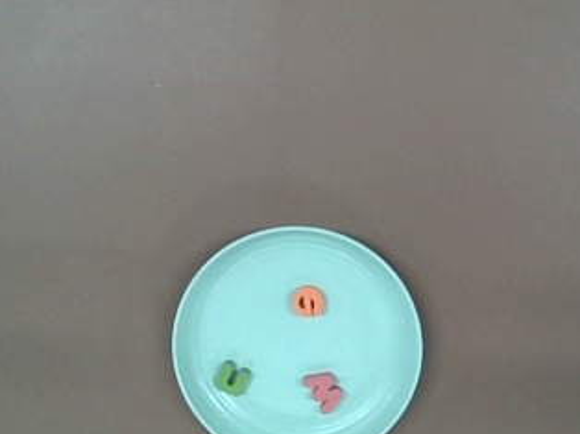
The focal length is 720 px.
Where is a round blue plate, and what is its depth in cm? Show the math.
Pixel: (248, 351)
Opposite edges: (174, 347), (422, 347)
Size in pixels = 422 - 174 = 248 px
Physical size ≈ 19.8 cm
Depth = focal length × physical size / size in pixels = 720 × 19.8 / 248 = 57.5 cm
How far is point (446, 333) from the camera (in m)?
0.584
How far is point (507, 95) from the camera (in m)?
0.557
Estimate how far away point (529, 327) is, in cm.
58.0
